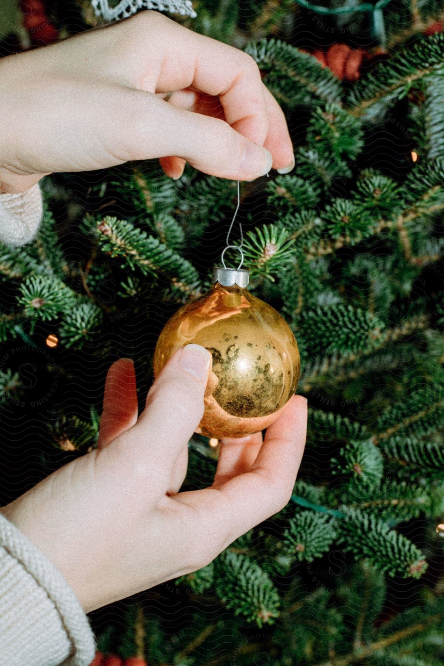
checking depth order, the pine branch located at <146, 254> or the gold glass ornament located at <236, 355> nearer the camera? Answer: The gold glass ornament sits closer.
What's the length of the vector from the gold glass ornament located at <236, 355> to the hanging wire loop located at <229, 232>? (in centimetres) Answer: Just about 5.8 cm.
Teleop here, how wide is the gold glass ornament located at <236, 355> so I can set the jaws? (in centimetres) Answer: 5.5 cm wide.
What depth does the camera see the hanging wire loop located at <229, 232> at? (in centimetres) Answer: Roughly 25.6 cm.
